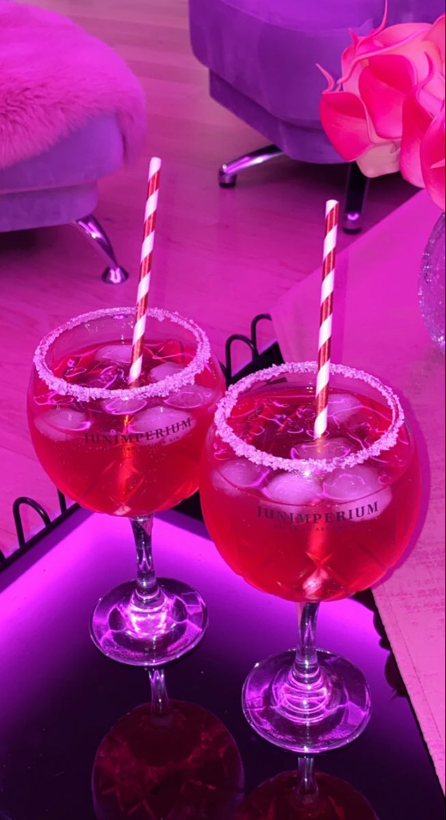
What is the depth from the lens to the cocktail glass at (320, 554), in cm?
65.5
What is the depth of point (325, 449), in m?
0.658
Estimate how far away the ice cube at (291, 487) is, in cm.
61.1
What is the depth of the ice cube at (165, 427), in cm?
71.0
